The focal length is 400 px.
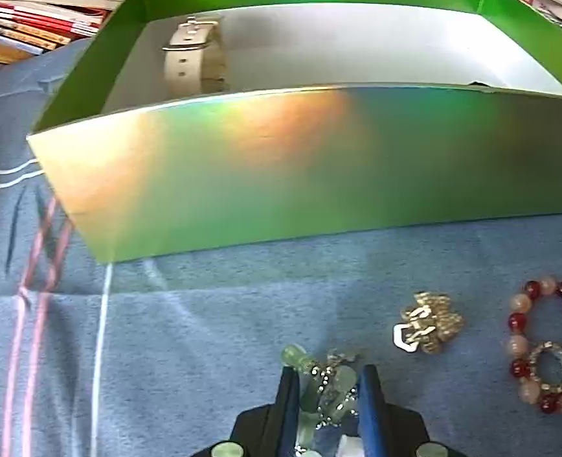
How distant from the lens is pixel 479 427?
0.114 m

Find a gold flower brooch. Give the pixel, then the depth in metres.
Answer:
[425, 320], 0.131 metres

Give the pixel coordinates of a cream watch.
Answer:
(195, 59)

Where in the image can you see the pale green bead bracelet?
(326, 393)

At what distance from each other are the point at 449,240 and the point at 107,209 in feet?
0.476

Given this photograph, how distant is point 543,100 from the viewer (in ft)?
0.391

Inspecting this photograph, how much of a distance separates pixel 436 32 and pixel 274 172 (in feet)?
0.822

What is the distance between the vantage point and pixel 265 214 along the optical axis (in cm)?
15.6

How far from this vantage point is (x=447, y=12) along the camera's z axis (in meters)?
0.279

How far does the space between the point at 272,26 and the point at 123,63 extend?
0.412ft

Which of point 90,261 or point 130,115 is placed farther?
point 90,261

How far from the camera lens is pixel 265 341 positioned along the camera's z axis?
141 mm

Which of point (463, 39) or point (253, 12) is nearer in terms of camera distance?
point (253, 12)

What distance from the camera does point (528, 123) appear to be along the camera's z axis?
12.8cm

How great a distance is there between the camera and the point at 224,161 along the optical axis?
0.436 feet

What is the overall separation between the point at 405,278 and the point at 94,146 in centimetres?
12.8

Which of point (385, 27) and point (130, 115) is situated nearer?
point (130, 115)

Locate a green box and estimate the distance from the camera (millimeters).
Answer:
(326, 175), 143 millimeters

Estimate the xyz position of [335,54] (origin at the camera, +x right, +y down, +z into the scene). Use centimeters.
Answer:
(3.9, -13.7, 28.9)

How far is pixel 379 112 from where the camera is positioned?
12.3 centimetres

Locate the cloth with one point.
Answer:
[554, 356]

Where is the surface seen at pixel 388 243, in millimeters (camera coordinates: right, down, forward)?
(47, 6, 169)
